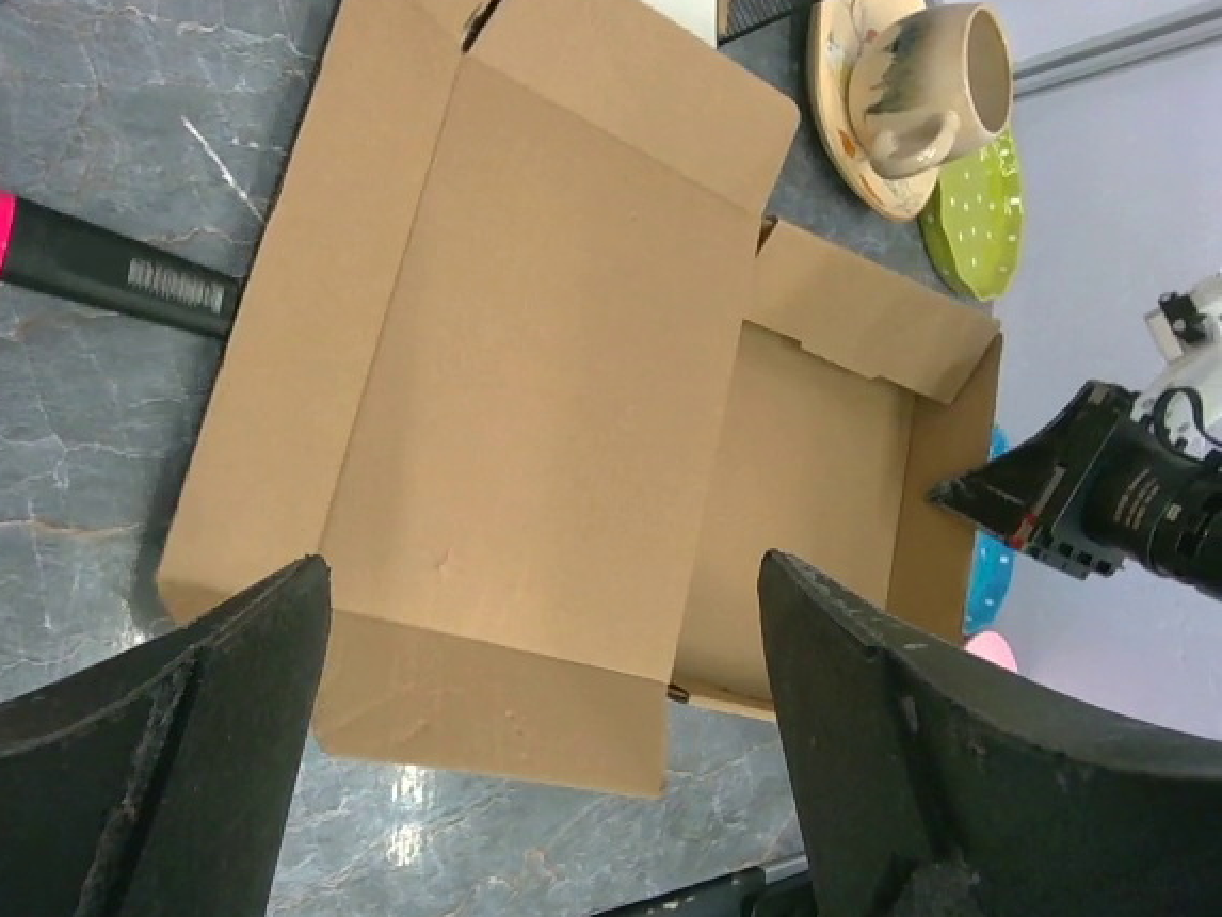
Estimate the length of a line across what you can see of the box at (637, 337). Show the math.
Actual size ~ 33.4 cm
Endpoints: (498, 773), (727, 58)
Apparent size = sqrt((727 - 498)**2 + (773 - 58)**2) = 751 px
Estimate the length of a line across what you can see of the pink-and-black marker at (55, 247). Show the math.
Actual size ~ 2.5 cm
Endpoints: (42, 291), (65, 215)
Apparent size = sqrt((65 - 42)**2 + (291 - 215)**2) = 79 px
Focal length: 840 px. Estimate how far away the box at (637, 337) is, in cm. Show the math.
Distance = focal length * actual size / apparent size = 840 * 33.4 / 751 = 37.4 cm
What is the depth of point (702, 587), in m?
0.473
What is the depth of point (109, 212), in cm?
28.4
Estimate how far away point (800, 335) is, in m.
0.492
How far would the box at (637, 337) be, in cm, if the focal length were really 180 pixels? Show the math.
Distance = focal length * actual size / apparent size = 180 * 33.4 / 751 = 8.0 cm
